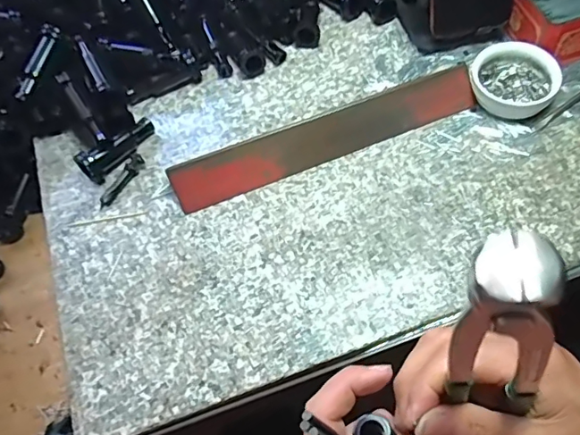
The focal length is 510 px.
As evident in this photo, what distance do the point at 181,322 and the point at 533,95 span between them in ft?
1.13

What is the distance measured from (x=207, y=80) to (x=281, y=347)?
0.888 ft

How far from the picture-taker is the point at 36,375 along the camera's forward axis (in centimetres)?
38.9

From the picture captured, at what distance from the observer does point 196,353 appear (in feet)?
1.16

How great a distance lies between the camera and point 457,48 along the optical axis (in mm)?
491

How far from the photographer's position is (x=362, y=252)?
378 mm

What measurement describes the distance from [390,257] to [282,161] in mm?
115

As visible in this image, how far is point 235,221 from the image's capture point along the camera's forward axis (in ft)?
1.34

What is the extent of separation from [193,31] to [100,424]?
0.35 metres

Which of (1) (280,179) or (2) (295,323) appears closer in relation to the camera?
(2) (295,323)

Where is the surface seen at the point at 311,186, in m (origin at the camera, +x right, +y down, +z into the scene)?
(0.020, -0.023, 0.418)

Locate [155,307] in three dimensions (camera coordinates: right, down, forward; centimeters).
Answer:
(-9.3, 6.6, 37.6)

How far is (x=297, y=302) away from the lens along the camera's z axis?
0.36 metres

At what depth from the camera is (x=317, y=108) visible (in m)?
0.47

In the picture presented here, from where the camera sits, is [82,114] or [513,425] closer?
[513,425]

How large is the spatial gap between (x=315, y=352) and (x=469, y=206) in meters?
0.17

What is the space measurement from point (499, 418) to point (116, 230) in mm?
315

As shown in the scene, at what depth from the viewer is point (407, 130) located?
43.9 centimetres

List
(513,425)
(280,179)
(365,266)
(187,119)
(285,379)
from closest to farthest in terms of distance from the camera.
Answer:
(513,425) < (285,379) < (365,266) < (280,179) < (187,119)

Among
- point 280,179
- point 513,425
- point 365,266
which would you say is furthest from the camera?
point 280,179

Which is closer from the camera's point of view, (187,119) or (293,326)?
(293,326)

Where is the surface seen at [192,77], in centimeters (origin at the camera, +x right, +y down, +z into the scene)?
(-8.2, -12.2, 49.1)

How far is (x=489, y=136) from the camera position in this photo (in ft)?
1.40
